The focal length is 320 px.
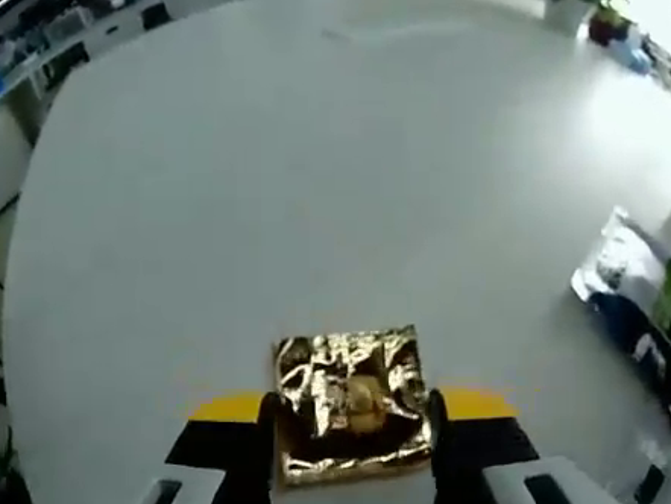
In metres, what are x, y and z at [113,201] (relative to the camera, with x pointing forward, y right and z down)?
(0.195, -0.165, -0.038)

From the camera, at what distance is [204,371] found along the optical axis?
0.418ft

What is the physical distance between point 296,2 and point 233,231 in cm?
66.7

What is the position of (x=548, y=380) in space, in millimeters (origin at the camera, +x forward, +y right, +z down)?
(116, 99, 59)

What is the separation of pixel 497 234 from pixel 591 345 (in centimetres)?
8.3

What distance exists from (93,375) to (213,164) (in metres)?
0.157

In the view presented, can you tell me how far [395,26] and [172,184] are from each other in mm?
417

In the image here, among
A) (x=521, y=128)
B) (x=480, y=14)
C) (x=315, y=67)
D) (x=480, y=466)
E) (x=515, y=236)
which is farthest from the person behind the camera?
(x=480, y=14)

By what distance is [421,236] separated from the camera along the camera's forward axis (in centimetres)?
16.6

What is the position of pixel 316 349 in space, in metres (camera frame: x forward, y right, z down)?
(0.131, -0.008, 0.041)

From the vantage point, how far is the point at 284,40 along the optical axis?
366 mm

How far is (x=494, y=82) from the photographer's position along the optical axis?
0.283m

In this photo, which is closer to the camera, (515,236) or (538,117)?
(515,236)

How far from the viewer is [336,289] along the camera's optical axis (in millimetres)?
150

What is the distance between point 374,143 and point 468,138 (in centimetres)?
7.4

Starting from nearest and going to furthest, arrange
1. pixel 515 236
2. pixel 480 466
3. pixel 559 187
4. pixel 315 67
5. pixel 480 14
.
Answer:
pixel 480 466
pixel 515 236
pixel 559 187
pixel 315 67
pixel 480 14

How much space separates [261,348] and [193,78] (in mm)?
331

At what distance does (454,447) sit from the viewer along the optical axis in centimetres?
6.6

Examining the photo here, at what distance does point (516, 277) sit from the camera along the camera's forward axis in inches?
5.87

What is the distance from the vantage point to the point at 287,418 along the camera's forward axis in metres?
0.115

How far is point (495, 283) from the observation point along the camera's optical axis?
0.148 metres

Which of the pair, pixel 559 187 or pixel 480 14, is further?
pixel 480 14

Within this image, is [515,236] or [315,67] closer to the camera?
[515,236]
